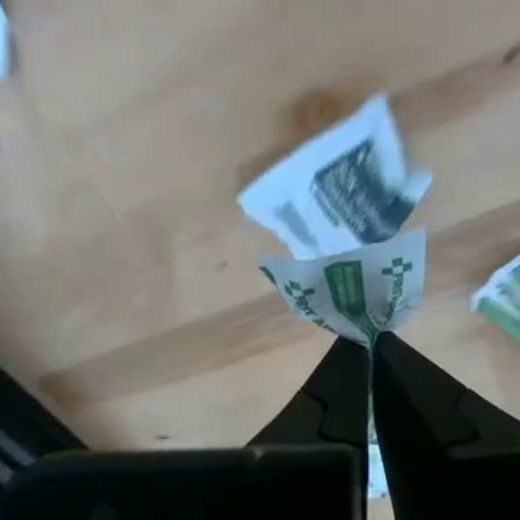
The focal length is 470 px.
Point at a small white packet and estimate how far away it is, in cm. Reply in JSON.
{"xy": [334, 200], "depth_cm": 13.8}
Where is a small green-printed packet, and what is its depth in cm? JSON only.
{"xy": [516, 301], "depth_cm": 17.0}
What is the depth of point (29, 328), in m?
0.175
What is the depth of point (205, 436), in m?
0.208
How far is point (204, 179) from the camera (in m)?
0.144
